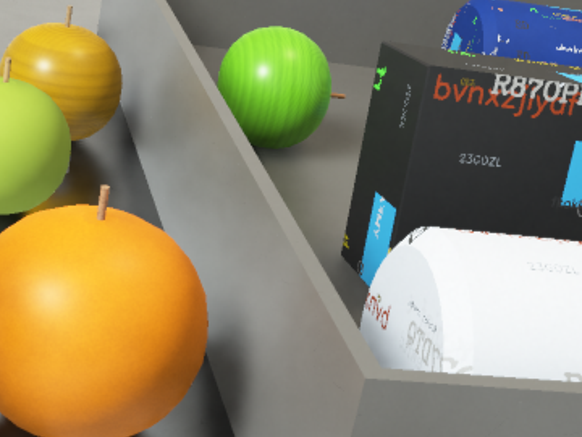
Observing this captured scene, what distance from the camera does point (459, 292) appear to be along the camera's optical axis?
35.3 cm

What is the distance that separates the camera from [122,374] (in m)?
0.35

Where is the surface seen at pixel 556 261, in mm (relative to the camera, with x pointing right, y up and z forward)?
(76, -12, 371)

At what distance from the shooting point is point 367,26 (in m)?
0.90

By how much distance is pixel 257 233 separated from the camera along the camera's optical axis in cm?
40.5

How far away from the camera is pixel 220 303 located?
0.45 meters

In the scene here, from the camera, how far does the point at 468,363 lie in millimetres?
345

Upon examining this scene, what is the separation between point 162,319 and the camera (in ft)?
1.18

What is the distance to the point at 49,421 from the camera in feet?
1.18

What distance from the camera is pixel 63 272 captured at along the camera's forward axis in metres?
0.35
